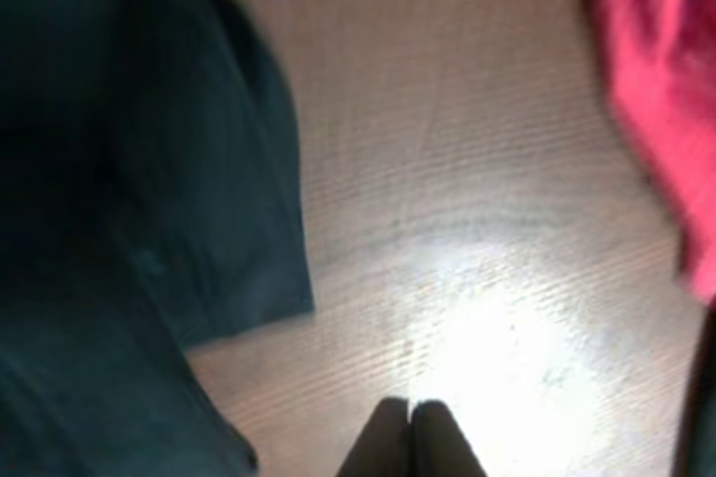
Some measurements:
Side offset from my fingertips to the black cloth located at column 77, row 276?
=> 0.065 m to the left or so.
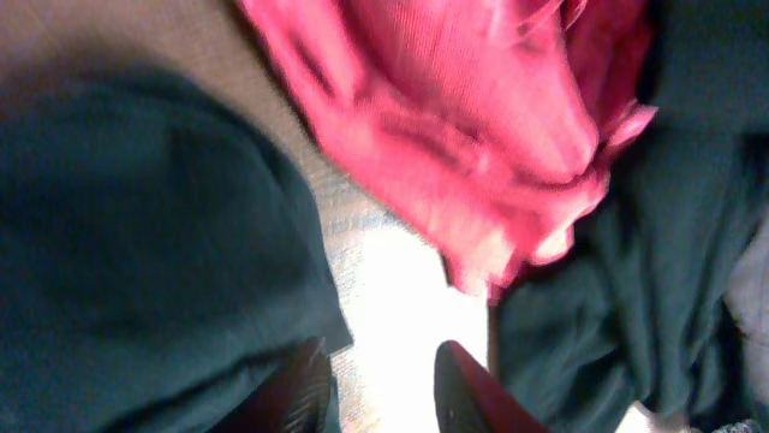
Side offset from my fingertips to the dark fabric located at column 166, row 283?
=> 0.074 m to the left or so.
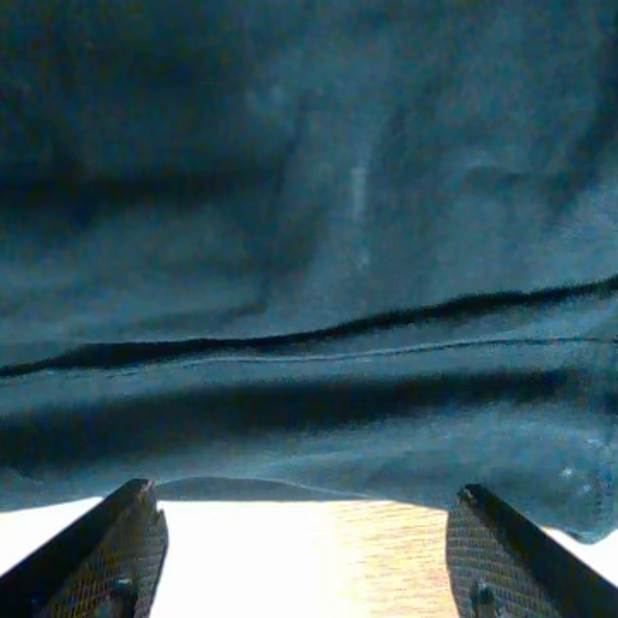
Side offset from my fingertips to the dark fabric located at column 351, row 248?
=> 0.012 m to the right or so.
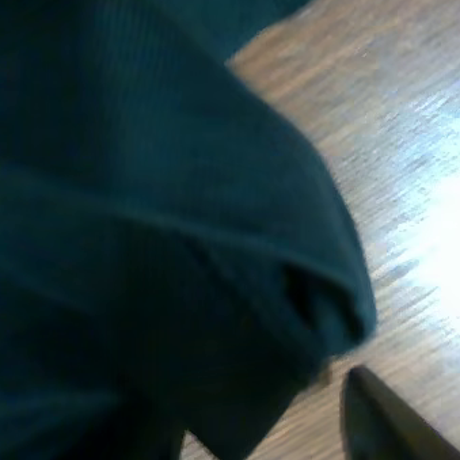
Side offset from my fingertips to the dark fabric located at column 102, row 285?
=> 0.032 m to the left or so.
